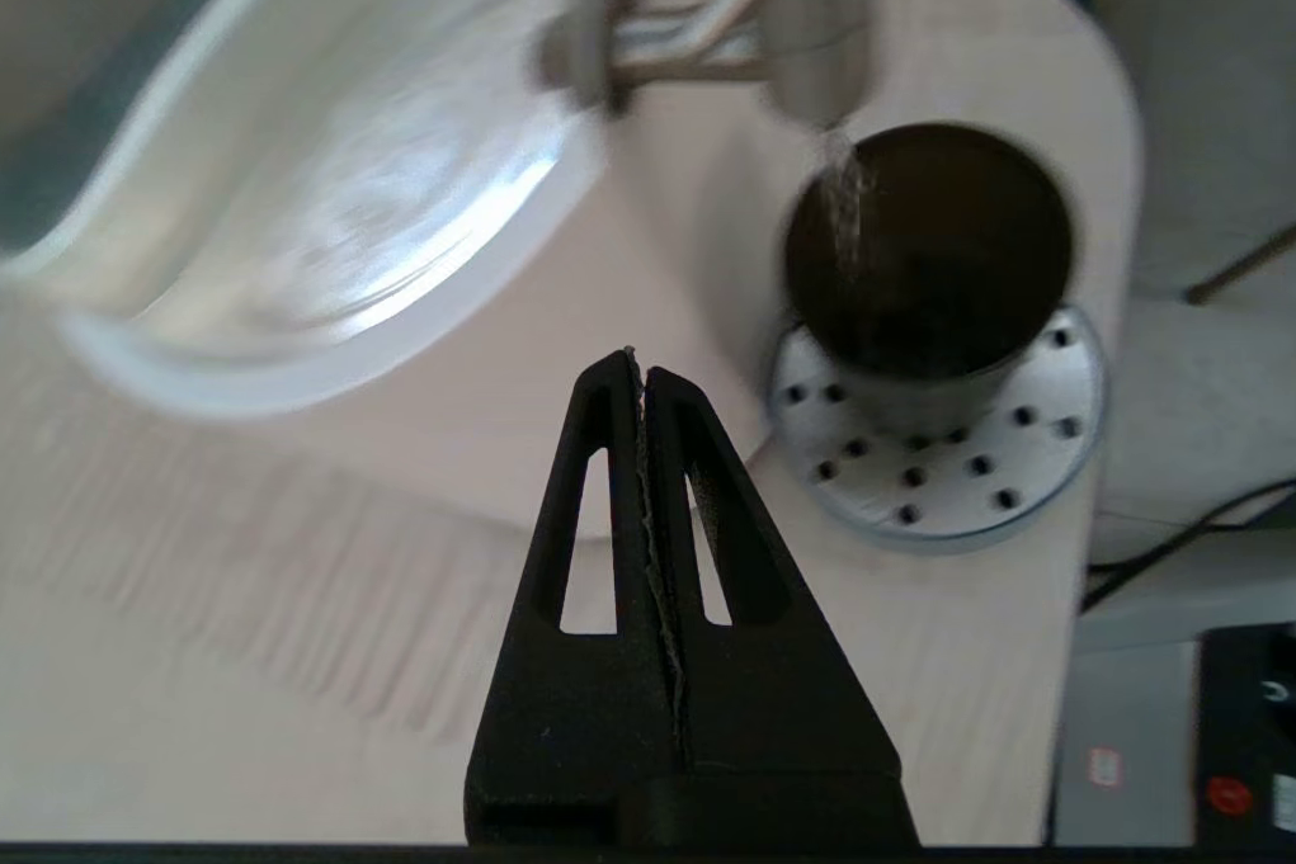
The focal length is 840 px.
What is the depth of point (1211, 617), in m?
0.685
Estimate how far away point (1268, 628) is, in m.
0.687
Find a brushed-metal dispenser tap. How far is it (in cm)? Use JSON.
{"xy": [777, 31], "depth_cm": 15.7}
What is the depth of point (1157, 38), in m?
1.024
